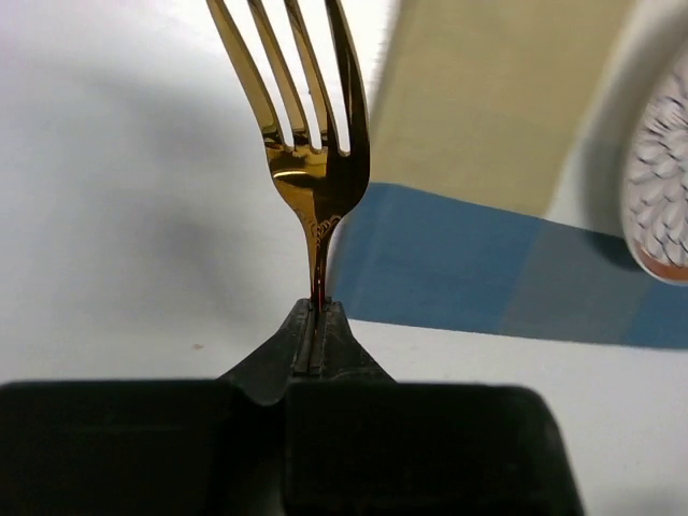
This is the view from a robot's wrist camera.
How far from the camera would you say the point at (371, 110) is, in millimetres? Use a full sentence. The depth of the point at (371, 110) is 239 mm.
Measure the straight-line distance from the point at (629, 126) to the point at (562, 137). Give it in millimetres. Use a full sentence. Between the point at (629, 126) and the point at (562, 137), the distance is 54 mm.
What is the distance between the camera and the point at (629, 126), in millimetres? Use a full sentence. The point at (629, 126) sits 288 mm from the camera.
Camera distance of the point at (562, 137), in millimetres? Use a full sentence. The range from the camera to the point at (562, 137) is 278 mm.
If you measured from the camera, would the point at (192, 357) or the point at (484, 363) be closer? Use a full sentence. Comparing the point at (192, 357) and the point at (484, 363), the smaller distance from the camera belongs to the point at (192, 357).
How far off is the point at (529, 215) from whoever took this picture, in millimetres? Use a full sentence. The camera is separated from the point at (529, 215) by 298 mm.
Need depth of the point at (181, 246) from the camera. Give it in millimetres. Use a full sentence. Looking through the camera, the point at (181, 246) is about 245 mm away.
